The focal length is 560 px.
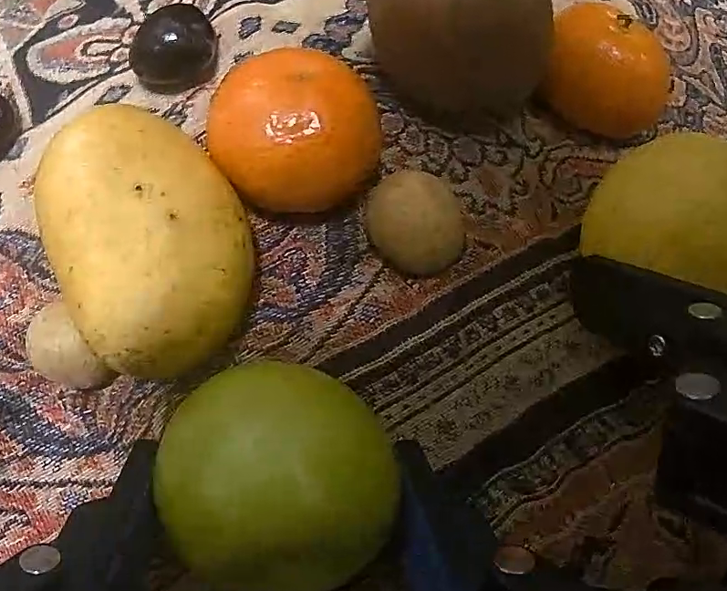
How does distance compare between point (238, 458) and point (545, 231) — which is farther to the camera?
point (545, 231)

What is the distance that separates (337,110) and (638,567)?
0.471ft

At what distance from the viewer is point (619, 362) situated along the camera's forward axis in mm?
146

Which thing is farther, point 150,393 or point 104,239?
point 150,393

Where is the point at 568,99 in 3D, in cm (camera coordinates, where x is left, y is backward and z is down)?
(-6.7, -16.3, -6.1)

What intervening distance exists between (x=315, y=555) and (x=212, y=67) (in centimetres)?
15.2

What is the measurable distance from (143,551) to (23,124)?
0.148m

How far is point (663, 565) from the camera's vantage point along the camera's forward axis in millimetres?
128

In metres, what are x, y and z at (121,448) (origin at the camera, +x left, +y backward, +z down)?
(0.057, -0.122, 0.037)

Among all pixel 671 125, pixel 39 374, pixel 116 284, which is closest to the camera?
pixel 116 284

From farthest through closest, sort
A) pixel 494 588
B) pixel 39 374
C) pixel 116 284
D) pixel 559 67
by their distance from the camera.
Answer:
pixel 559 67 → pixel 39 374 → pixel 116 284 → pixel 494 588

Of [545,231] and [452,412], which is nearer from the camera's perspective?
[452,412]

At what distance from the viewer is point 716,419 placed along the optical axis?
0.065 metres

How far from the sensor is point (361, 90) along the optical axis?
0.137m

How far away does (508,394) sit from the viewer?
14.0 centimetres

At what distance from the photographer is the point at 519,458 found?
5.30 inches

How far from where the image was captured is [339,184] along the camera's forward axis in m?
0.136

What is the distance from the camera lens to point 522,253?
0.510 ft

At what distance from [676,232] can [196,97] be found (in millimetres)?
144

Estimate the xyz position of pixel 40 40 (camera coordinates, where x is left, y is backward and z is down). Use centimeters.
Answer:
(11.9, -17.2, -10.0)

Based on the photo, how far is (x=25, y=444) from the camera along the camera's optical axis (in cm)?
11.8

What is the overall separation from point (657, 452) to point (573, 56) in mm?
118

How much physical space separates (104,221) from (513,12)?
0.113 meters
